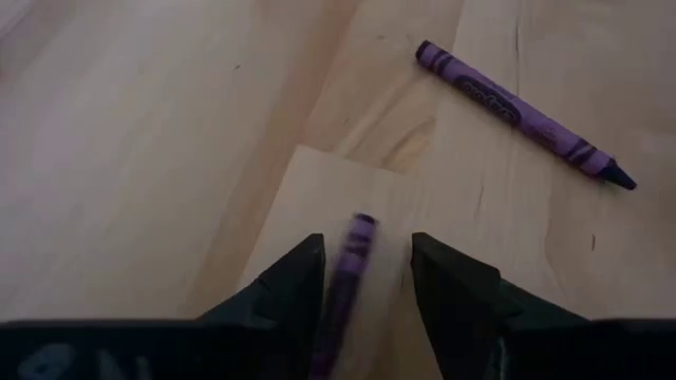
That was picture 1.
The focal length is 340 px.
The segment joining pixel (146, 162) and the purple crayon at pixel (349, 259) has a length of 3 inches.
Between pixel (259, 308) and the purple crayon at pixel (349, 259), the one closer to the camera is pixel (259, 308).
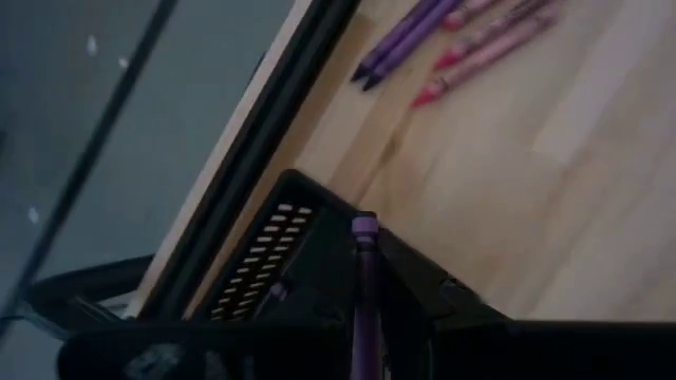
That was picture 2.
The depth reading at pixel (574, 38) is 7 inches.
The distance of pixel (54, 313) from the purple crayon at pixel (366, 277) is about 9 inches.
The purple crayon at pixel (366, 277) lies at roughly 4 inches from the camera.
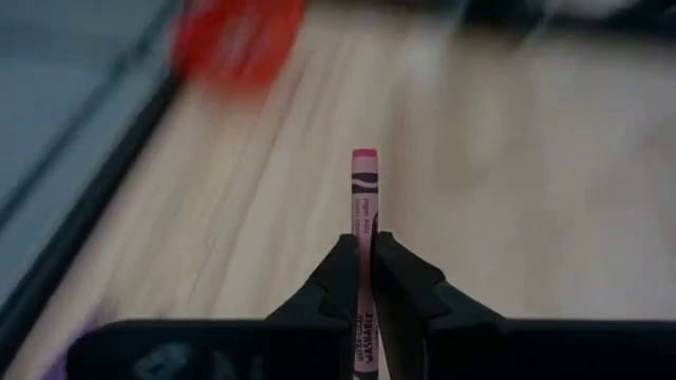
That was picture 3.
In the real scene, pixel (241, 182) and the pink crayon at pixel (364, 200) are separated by 9 inches, point to point.
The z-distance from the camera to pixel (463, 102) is 14 inches.
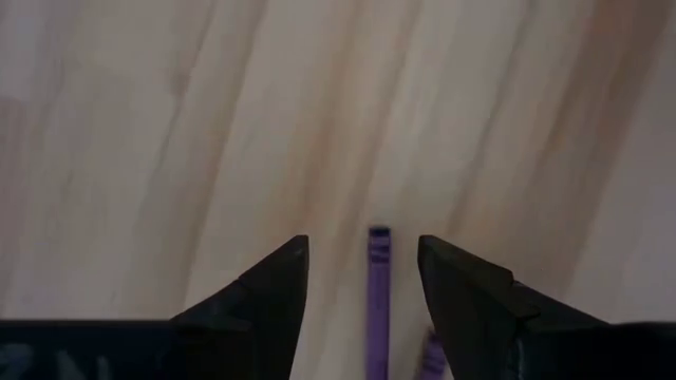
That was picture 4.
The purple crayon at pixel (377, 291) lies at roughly 5 inches from the camera.
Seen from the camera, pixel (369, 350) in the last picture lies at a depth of 5 inches.
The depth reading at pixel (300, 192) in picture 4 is 5 inches.
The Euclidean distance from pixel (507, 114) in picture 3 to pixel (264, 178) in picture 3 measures 10 inches.
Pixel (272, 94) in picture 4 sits 5 inches from the camera.
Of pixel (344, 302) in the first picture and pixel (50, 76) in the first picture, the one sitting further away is pixel (50, 76) in the first picture.
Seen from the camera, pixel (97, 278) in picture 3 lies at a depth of 11 inches.
